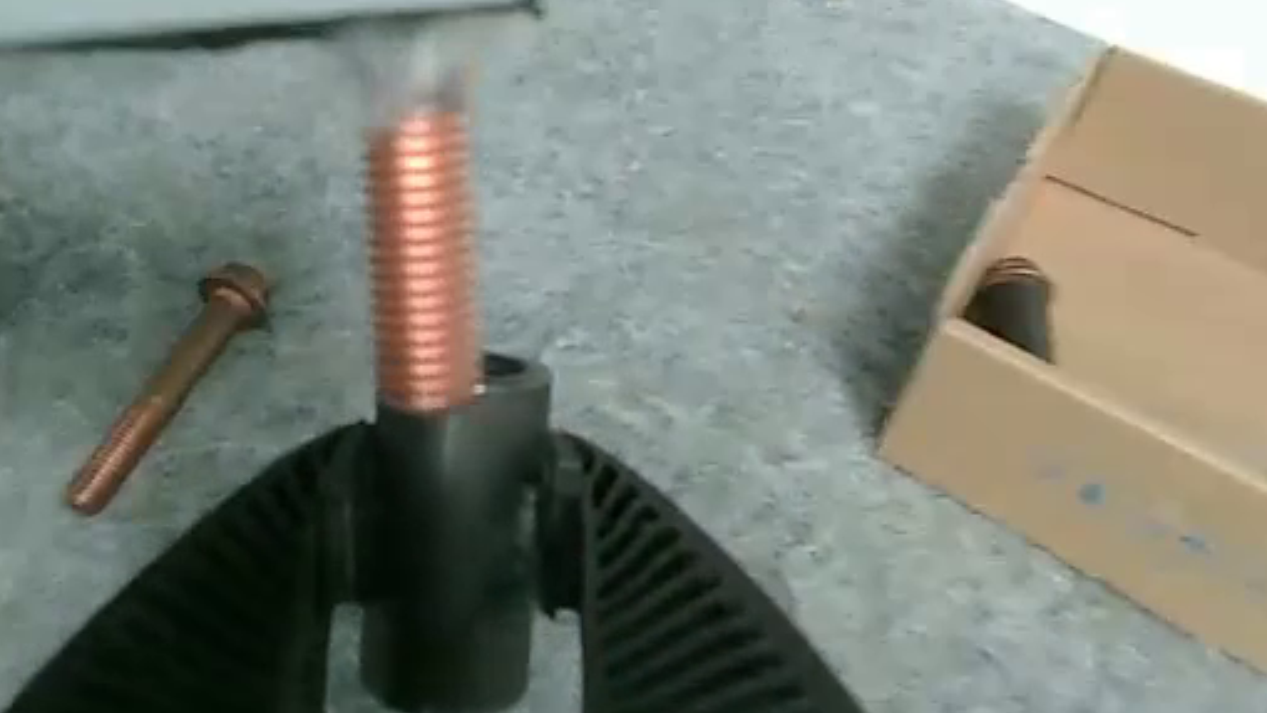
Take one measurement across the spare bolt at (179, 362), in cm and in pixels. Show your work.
Physical size ~ 7.5 cm
Edge pixels: (62, 498), (259, 271)
Size in the image = sqrt((259 - 62)**2 + (498 - 271)**2) = 301 px
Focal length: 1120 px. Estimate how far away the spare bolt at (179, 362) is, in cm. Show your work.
Depth = focal length * physical size / size in the image = 1120 * 7.5 / 301 = 27.9 cm
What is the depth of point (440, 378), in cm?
11.3
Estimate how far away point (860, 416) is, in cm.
29.6
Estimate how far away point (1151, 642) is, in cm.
25.5
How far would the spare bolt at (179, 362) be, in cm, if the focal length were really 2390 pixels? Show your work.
Depth = focal length * physical size / size in the image = 2390 * 7.5 / 301 = 59.6 cm
